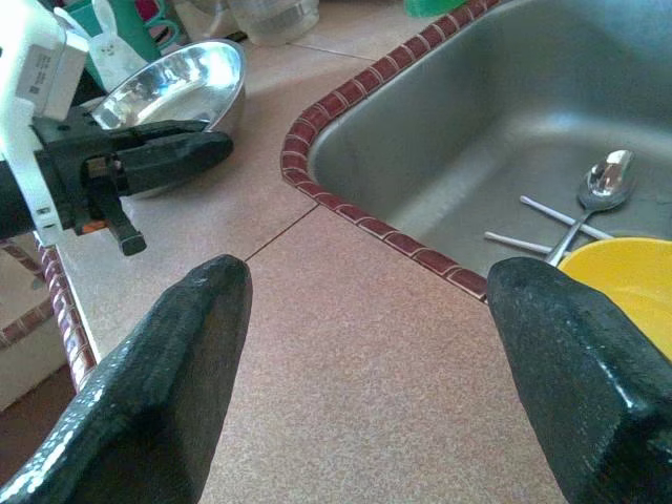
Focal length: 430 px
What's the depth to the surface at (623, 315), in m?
around 0.068 m
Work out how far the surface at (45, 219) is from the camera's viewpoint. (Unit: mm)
around 211 mm
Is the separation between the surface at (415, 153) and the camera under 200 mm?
no
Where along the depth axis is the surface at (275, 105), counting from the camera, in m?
around 0.346 m
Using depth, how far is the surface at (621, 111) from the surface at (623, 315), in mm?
around 406 mm
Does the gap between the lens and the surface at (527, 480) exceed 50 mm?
yes
